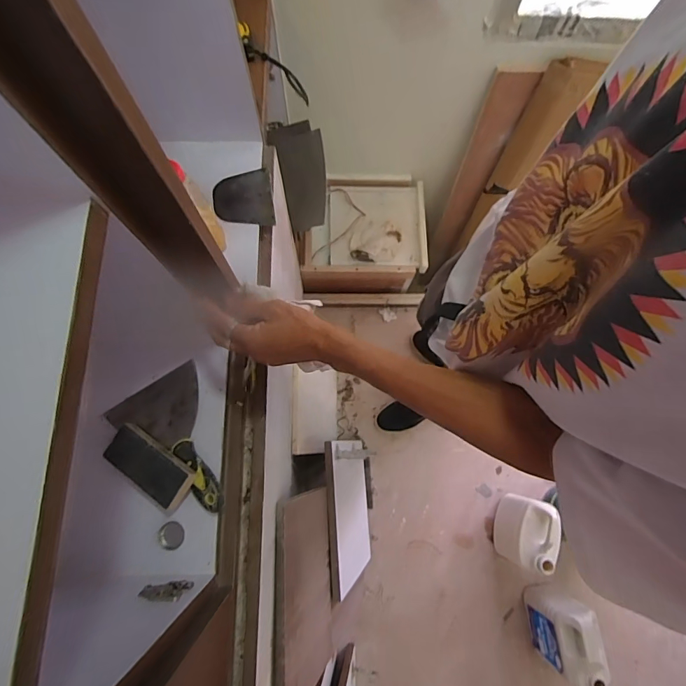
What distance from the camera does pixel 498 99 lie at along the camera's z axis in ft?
3.41

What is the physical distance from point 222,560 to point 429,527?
871 mm

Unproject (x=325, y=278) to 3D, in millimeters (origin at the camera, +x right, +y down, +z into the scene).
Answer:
(-58, -208, 1317)

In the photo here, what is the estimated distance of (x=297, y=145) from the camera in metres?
0.96

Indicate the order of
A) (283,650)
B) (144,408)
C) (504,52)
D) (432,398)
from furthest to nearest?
(504,52), (283,650), (144,408), (432,398)

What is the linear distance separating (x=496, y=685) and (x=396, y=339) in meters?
1.08

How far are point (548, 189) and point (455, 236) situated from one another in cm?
108.5

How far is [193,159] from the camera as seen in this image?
0.70 meters

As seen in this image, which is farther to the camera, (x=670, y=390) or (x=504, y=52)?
(x=504, y=52)

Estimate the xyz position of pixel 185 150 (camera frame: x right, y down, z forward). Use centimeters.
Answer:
(-27.0, -32.9, 69.2)

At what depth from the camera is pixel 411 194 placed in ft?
4.49

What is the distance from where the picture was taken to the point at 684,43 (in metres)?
0.20

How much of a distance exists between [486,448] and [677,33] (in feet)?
1.07

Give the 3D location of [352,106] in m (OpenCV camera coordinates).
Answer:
(0.024, -0.605, 1.036)

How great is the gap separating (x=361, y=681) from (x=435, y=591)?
12.60 inches

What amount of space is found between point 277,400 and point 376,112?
0.78 m

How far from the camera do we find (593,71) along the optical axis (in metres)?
0.91

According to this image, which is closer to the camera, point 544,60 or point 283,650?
point 283,650

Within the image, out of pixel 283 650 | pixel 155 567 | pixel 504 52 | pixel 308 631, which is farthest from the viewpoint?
pixel 504 52

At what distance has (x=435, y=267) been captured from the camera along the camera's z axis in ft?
4.33

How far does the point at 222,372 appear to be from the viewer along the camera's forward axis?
0.61m

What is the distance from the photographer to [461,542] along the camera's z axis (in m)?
1.27

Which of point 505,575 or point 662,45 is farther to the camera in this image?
point 505,575
